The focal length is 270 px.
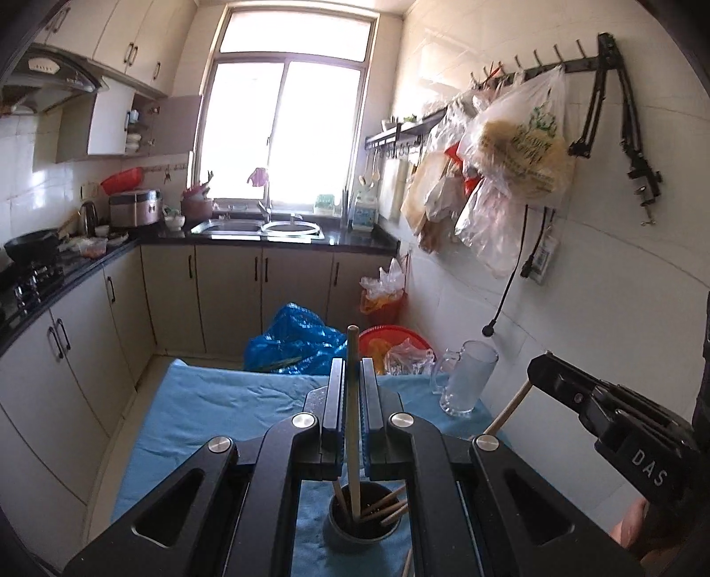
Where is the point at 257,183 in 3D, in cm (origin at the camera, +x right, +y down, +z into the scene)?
(-56.9, -67.2, 146.5)

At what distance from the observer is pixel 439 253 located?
102.9 cm

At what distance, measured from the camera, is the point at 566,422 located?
1.374 feet

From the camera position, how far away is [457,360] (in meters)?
0.513

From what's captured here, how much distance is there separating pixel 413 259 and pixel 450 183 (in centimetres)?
47.8

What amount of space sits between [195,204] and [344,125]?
3.769 feet

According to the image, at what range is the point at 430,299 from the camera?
1.092 m

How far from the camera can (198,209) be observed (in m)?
1.441

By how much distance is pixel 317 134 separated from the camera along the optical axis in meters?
1.672

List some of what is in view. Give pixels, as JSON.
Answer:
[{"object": "chopstick", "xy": [353, 426]}]

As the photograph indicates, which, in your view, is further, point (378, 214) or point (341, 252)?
point (378, 214)

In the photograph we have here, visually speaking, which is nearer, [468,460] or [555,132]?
[468,460]

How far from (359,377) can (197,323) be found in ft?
5.186

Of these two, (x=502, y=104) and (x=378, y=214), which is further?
(x=378, y=214)

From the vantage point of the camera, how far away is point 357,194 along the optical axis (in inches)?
66.77

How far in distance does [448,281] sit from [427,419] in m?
0.588

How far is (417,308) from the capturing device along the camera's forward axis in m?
1.201

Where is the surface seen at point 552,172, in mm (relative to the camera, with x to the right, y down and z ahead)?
(402, -249, 398)
